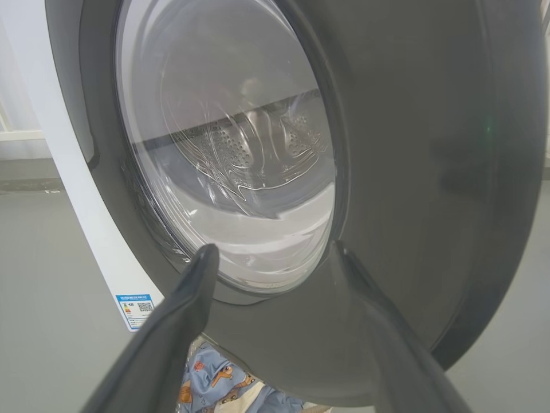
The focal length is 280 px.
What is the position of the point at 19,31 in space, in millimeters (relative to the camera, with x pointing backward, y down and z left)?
(-329, -213, 312)

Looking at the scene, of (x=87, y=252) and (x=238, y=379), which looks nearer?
(x=238, y=379)

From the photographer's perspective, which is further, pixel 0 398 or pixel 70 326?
pixel 70 326

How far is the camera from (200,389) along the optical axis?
1.459ft

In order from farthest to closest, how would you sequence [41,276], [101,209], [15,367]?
[41,276] > [15,367] > [101,209]

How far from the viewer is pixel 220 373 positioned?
0.455 metres

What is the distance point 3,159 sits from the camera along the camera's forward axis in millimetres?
1078

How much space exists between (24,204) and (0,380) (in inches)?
29.11

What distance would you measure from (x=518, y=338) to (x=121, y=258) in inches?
32.68

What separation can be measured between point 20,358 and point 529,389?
0.997 metres

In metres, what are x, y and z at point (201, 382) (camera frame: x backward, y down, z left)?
(-0.455, 0.280, 0.117)

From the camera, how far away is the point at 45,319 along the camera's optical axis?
0.649m

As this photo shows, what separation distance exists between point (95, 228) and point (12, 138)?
0.892 metres

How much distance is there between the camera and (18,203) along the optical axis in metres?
1.049

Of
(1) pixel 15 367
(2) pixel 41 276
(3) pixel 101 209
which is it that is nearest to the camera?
(3) pixel 101 209

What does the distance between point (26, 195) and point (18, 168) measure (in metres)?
0.107

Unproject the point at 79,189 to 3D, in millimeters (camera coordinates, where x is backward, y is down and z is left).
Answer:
(-435, -26, 300)

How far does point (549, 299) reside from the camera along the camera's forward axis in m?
0.680

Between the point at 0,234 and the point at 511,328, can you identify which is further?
the point at 0,234

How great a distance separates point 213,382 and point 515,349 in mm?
617

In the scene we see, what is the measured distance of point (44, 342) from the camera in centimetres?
60.0

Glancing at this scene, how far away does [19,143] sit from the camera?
104.8 centimetres

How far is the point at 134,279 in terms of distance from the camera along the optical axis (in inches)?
20.99
